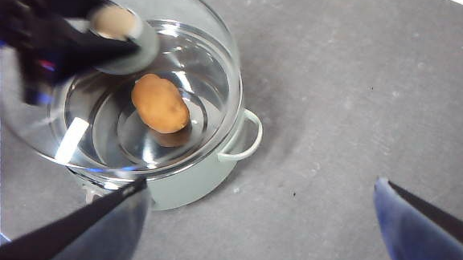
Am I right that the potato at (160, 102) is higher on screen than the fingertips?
Yes
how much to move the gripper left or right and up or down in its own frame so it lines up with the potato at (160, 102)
Left by 13.6 centimetres and down by 8.4 centimetres
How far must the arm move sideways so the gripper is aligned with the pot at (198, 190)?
Left by 8.4 centimetres
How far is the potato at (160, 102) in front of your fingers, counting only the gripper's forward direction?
Roughly 33.9 centimetres
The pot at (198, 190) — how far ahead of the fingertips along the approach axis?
Roughly 28.6 centimetres
